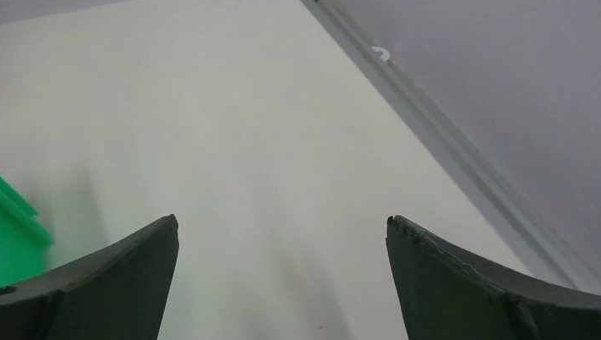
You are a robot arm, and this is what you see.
Question: Is the gap between the camera and pixel (122,89) smaller than 80 cm? (yes/no)
Answer: yes

Question: Between pixel (244,44) and pixel (525,31), what's the distance?
Answer: 27.9 cm

Question: what depth is pixel (525,31) at
Answer: 30.2 cm

Question: please estimate depth for pixel (244,44)
Answer: 42.9 cm

Question: How far from the camera would you say pixel (328,15) is?
Answer: 50.5 cm

Question: How far away from the viewer does pixel (545,15) sit?
Answer: 28.4 cm

Question: Depth of pixel (344,165) from the viewer?
Answer: 32.0 cm

